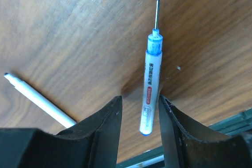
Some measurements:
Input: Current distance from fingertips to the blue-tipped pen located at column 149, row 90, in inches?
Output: That's about 0.7 inches.
